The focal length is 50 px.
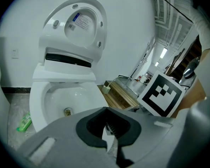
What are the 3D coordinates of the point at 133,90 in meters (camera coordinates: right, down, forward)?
(0.724, 0.180, 1.256)

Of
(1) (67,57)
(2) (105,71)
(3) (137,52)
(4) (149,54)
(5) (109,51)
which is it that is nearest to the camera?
(1) (67,57)

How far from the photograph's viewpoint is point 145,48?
1.276 metres

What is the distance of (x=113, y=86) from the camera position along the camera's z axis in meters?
1.020

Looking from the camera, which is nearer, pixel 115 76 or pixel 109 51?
pixel 109 51

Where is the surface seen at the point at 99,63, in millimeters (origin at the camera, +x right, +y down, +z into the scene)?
(-73, -285, 701)

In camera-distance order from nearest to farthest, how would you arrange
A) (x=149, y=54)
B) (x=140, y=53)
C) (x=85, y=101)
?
(x=85, y=101), (x=140, y=53), (x=149, y=54)

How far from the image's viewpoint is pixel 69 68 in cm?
26.7

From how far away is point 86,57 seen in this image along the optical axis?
0.323 meters

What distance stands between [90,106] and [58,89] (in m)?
0.255

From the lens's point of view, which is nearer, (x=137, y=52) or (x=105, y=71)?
(x=105, y=71)

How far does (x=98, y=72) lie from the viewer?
80.5 cm

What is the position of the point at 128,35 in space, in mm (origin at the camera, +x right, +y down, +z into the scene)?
(372, -758, 608)

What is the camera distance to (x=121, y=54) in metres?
0.852

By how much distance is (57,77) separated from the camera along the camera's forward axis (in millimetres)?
225

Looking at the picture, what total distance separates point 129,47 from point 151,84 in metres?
1.072

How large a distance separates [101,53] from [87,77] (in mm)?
215

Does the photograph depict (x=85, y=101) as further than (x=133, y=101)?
No

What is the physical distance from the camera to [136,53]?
3.619 ft

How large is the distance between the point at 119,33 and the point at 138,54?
104.1 centimetres

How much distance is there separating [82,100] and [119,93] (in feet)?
2.228

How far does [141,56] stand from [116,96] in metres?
1.583

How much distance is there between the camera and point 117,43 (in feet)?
2.097
